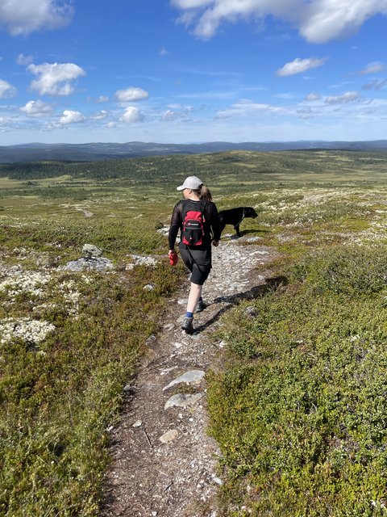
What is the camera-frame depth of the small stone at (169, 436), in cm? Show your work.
Opposite edges: (160, 442), (177, 431)
True size across the view ≈ 36.7 cm
Size in pixels = √((177 − 160)² + (442 − 431)²) = 20 px
Focal length ≈ 310 px
Depth = focal length × true size / size in pixels = 310 × 36.7 / 20 = 568.9 cm
